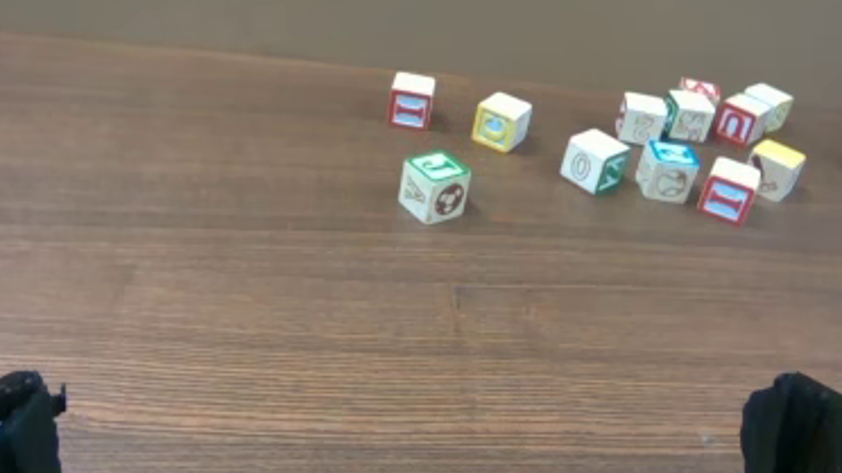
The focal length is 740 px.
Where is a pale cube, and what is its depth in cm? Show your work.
Location: (437, 175)
Opposite edges: (434, 152), (434, 222)
Apparent span = 222 - 152 = 70 px
Physical span: about 4.2 cm
Depth = focal length * physical span / apparent span = 740 * 4.2 / 70 = 44.4 cm
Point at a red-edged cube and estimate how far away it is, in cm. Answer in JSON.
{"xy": [410, 91], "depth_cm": 52.6}
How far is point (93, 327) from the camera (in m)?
0.328
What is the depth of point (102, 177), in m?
0.429
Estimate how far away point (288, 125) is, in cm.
51.4
